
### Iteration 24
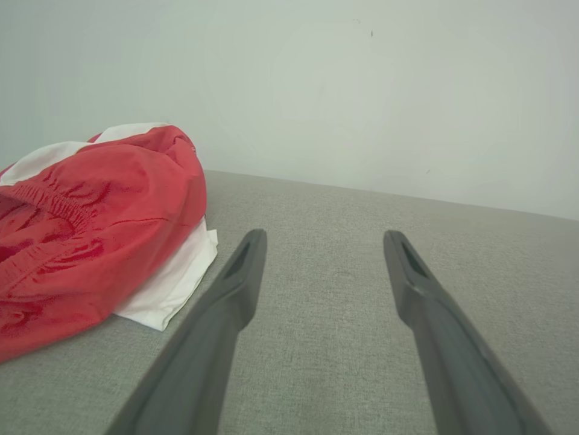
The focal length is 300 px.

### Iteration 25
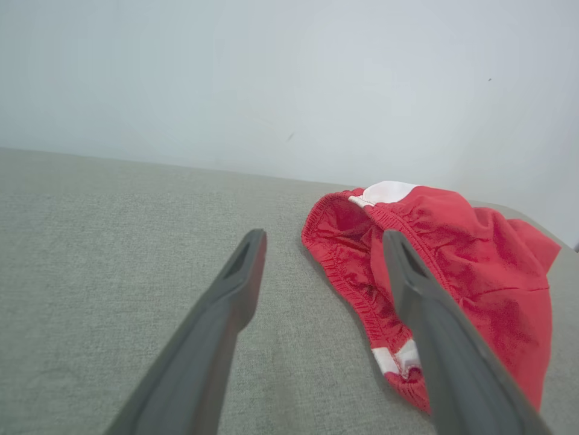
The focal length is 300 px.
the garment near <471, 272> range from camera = 193 mm
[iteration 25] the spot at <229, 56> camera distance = 475 mm
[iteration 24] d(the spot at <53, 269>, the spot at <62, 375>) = 73 mm
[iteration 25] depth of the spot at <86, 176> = 306 mm
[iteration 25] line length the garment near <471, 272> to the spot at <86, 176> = 358 mm
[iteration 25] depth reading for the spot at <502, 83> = 590 mm
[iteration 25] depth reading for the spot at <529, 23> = 530 mm
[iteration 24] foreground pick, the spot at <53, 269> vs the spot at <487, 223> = the spot at <53, 269>
